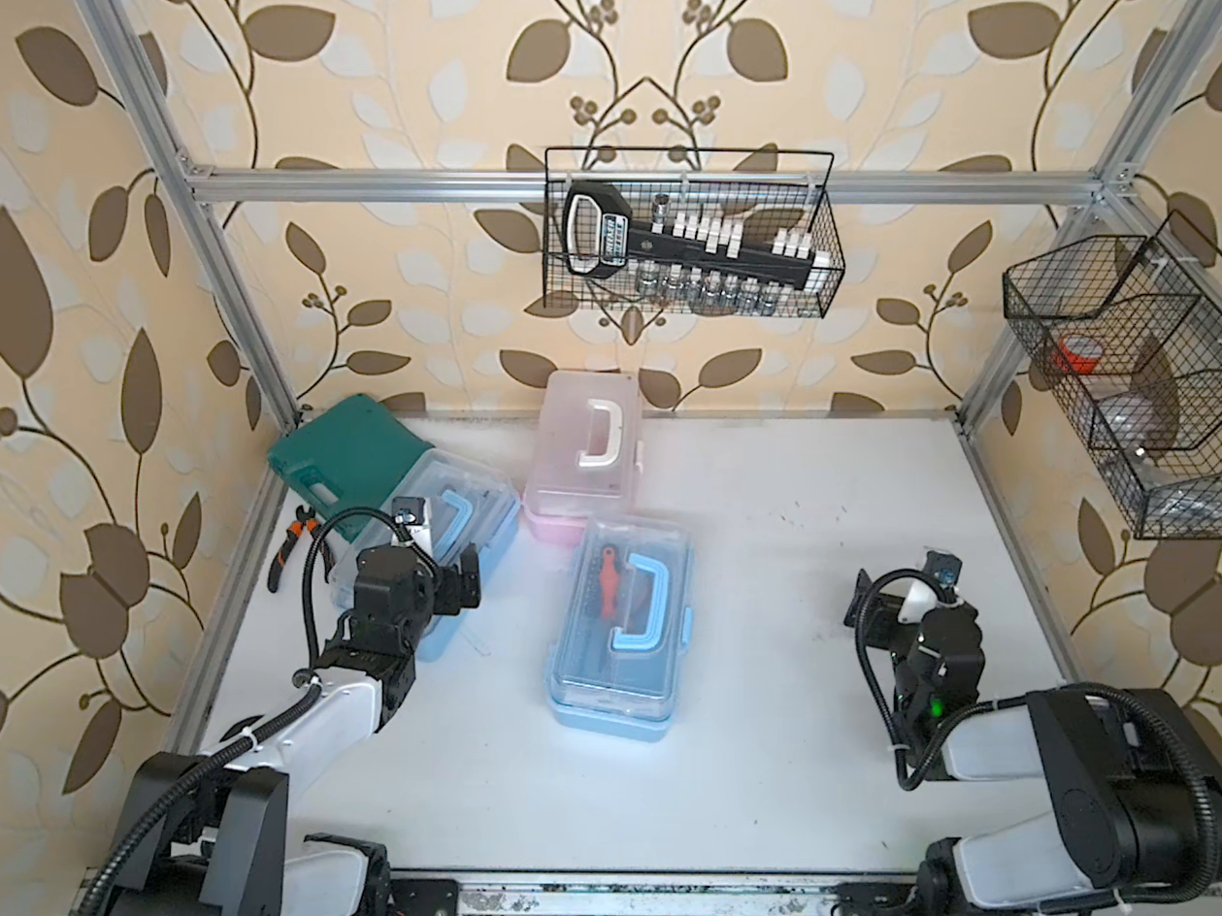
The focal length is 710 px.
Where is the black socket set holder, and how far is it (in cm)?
(673, 256), 87.2 cm
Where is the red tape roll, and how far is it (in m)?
(1076, 354), 0.823 m
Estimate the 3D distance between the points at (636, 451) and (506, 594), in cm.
28.6
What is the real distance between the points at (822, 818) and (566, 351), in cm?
75.3
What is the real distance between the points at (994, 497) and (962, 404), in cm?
17.6
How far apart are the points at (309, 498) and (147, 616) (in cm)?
27.7
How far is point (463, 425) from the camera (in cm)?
122.0
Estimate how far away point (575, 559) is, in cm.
99.4
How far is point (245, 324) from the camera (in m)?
1.089
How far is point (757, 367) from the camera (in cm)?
118.9
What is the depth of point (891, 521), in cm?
108.6
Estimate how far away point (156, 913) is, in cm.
41.8
